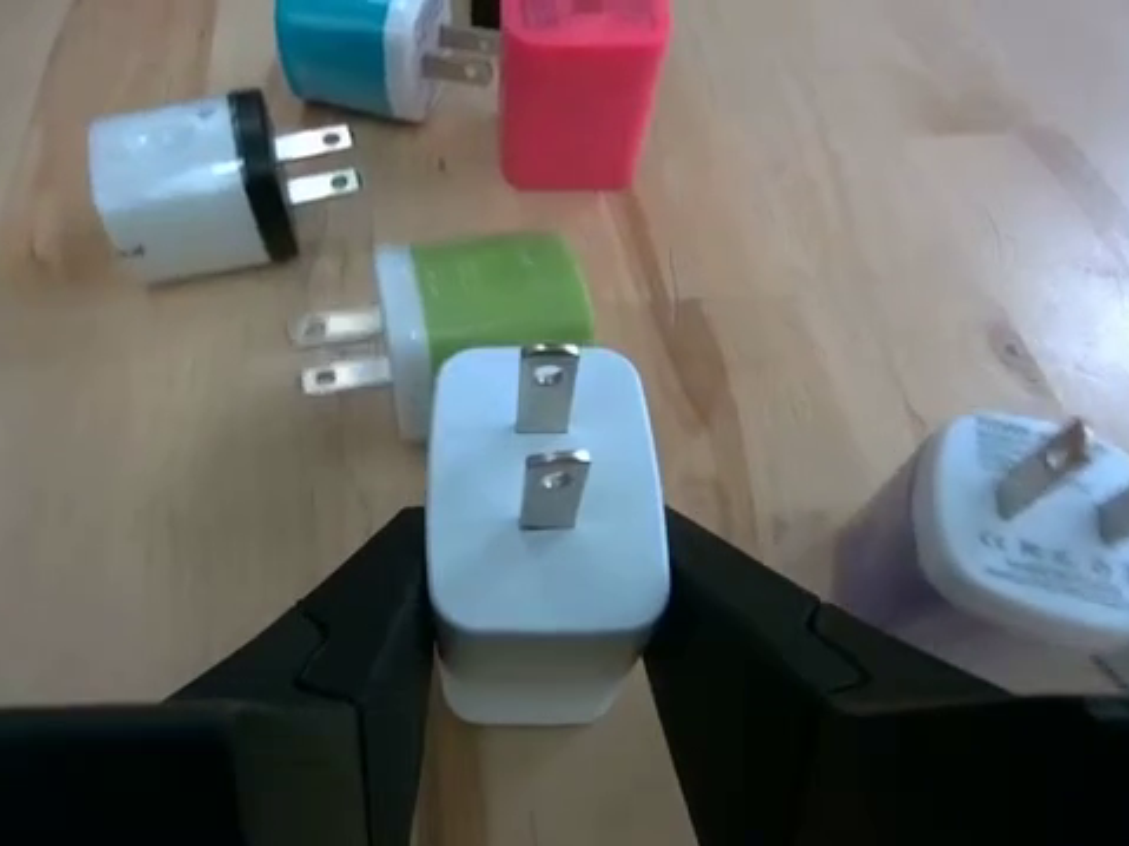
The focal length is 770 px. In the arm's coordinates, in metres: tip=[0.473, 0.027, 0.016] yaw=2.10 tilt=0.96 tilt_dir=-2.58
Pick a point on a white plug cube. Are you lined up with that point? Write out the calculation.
White plug cube: at (548, 531)
Going straight down, the gripper lands at: (554, 549)
Offset right in the image ≈ -0.002 m
Offset up in the image ≈ -0.008 m, after correcting for the viewing angle (in raw pixels, the point is above the landing spot)
Image right, in the arm's axes = (cos(yaw), sin(yaw)) = (cos(2.10), sin(2.10)) = (-0.505, 0.863)
Image up, in the arm's axes = (-sin(yaw), cos(yaw)) = (-0.863, -0.505)
Move = offset right · image right + offset up · image up = -0.002 · (-0.505, 0.863) + (-0.008) · (-0.863, -0.505) = (0.008, 0.002) m
New position = tip + move = (0.473, 0.027) + (0.008, 0.002) = (0.481, 0.029) m
Length of the move = √(0.008² + 0.002²) = 0.008 m
Lined up (within 0.02 m)? 0.008 < 0.02, so yes
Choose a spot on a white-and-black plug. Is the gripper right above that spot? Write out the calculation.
White-and-black plug: at (192, 184)
Going straight down, the gripper lands at: (554, 549)
Offset right in the image ≈ -0.065 m
Offset up in the image ≈ 0.071 m
Image right, in the arm's axes = (cos(yaw), sin(yaw)) = (cos(2.10), sin(2.10)) = (-0.505, 0.863)
Image up, in the arm's axes = (-sin(yaw), cos(yaw)) = (-0.863, -0.505)
Move = offset right · image right + offset up · image up = -0.065 · (-0.505, 0.863) + 0.071 · (-0.863, -0.505) = (-0.028, -0.092) m
New position = tip + move = (0.473, 0.027) + (-0.028, -0.092) = (0.445, -0.065) m
Length of the move = √((-0.028)² + (-0.092)²) = 0.096 m
Lined up (within 0.02 m)? 0.096 ≥ 0.02, so no
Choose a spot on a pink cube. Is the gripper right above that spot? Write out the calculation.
Pink cube: at (588, 95)
Going straight down, the gripper lands at: (554, 549)
Offset right in the image ≈ 0.011 m
Offset up in the image ≈ 0.099 m
Image right, in the arm's axes = (cos(yaw), sin(yaw)) = (cos(2.10), sin(2.10)) = (-0.505, 0.863)
Image up, in the arm's axes = (-sin(yaw), cos(yaw)) = (-0.863, -0.505)
Move = offset right · image right + offset up · image up = 0.011 · (-0.505, 0.863) + 0.099 · (-0.863, -0.505) = (-0.091, -0.041) m
New position = tip + move = (0.473, 0.027) + (-0.091, -0.041) = (0.382, -0.014) m
Length of the move = √((-0.091)² + (-0.041)²) = 0.100 m
Lined up (within 0.02 m)? 0.100 ≥ 0.02, so no
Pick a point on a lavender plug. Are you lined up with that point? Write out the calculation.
Lavender plug: at (1035, 531)
Going straight down, the gripper lands at: (554, 549)
Offset right in the image ≈ 0.061 m
Offset up in the image ≈ -0.003 m
Image right, in the arm's axes = (cos(yaw), sin(yaw)) = (cos(2.10), sin(2.10)) = (-0.505, 0.863)
Image up, in the arm's axes = (-sin(yaw), cos(yaw)) = (-0.863, -0.505)
Move = offset right · image right + offset up · image up = 0.061 · (-0.505, 0.863) + (-0.003) · (-0.863, -0.505) = (-0.028, 0.054) m
New position = tip + move = (0.473, 0.027) + (-0.028, 0.054) = (0.445, 0.081) m
Length of the move = √((-0.028)² + 0.054²) = 0.061 m
Lined up (within 0.02 m)? 0.061 ≥ 0.02, so no
